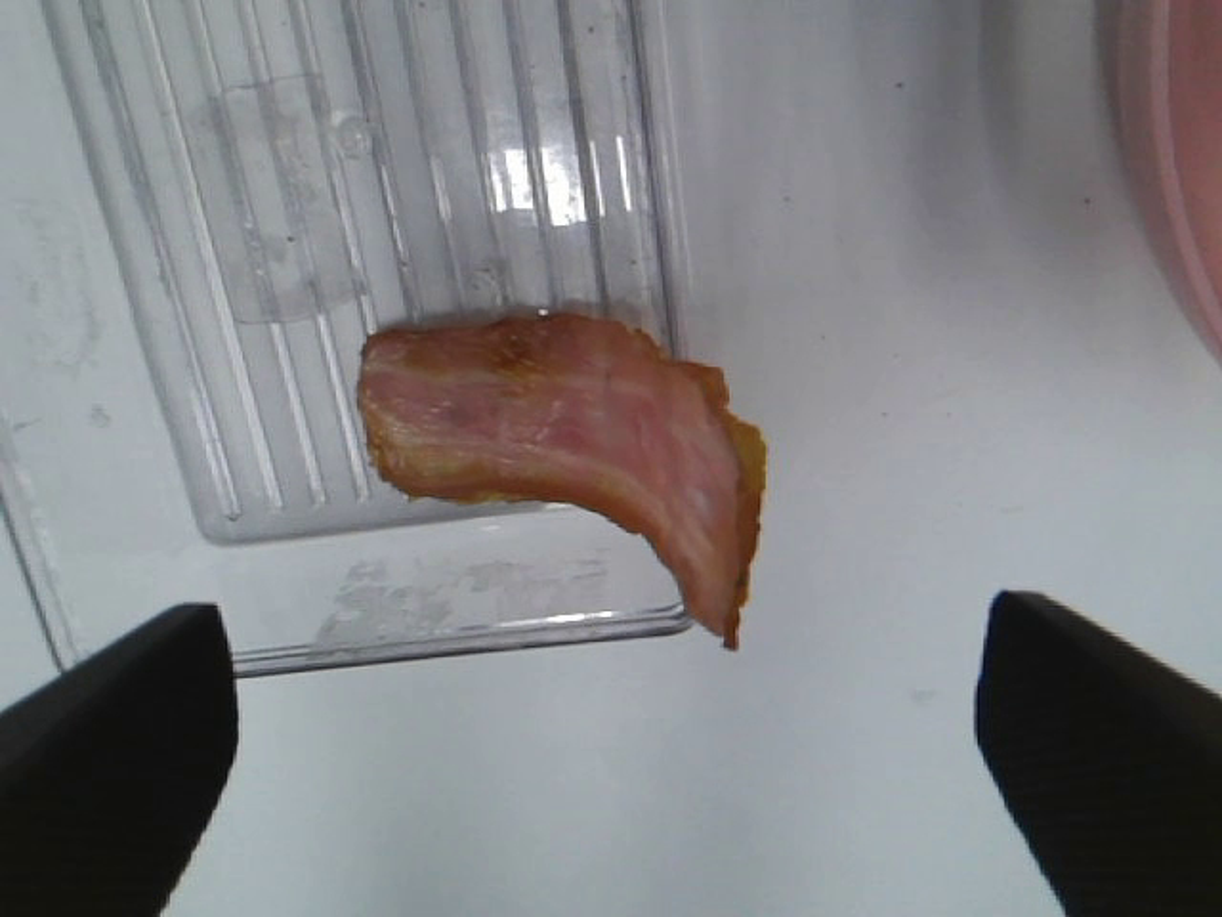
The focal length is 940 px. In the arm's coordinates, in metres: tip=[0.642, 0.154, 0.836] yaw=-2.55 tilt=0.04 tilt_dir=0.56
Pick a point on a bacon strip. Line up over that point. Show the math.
Bacon strip: at (573, 449)
Where the gripper would land: (616, 413)
Gap right in the picture ≈ -0.011 m
Gap up in the picture ≈ -0.012 m
Picture right, in the arm's axes = (cos(yaw), sin(yaw)) = (cos(-2.55), sin(-2.55)) = (-0.830, -0.558)
Picture up, in the arm's axes = (-sin(yaw), cos(yaw)) = (0.558, -0.830)
Move = gap right × picture right + gap up × picture up = -0.011 × (-0.830, -0.558) + (-0.012) × (0.558, -0.830) = (0.002, 0.016) m
Target = tip + move = (0.642, 0.154) + (0.002, 0.016) = (0.644, 0.170) m
Distance to move = √(0.002² + 0.016²) = 0.016 m
Lined up before moving (within 0.02 m)? 0.016 < 0.02, so yes
